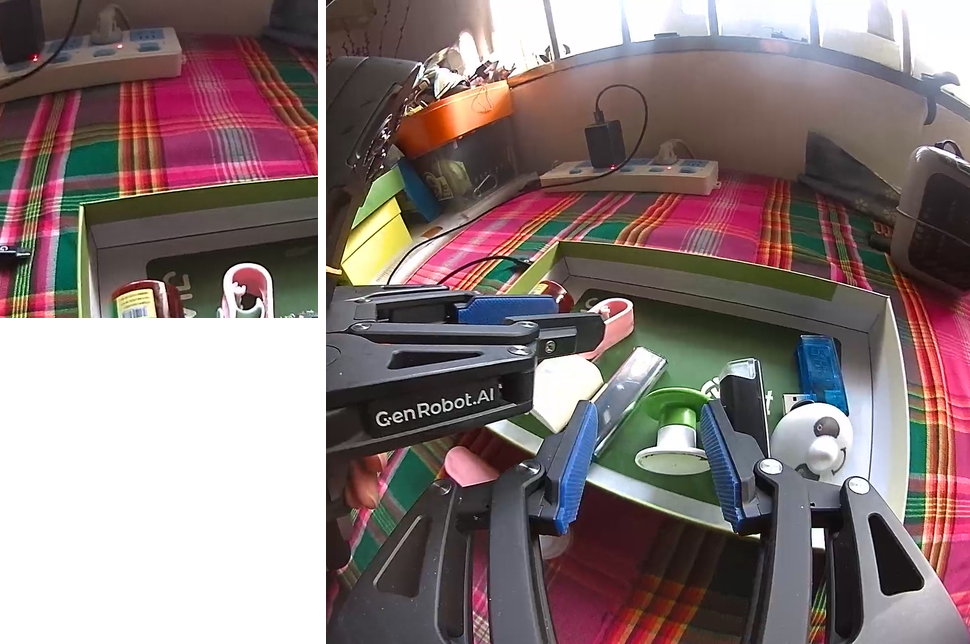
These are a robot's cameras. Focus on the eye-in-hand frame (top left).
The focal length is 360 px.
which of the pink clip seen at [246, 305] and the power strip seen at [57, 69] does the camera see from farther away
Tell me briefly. Looks like the power strip.
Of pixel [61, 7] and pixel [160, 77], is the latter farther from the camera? no
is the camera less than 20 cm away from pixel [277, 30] no
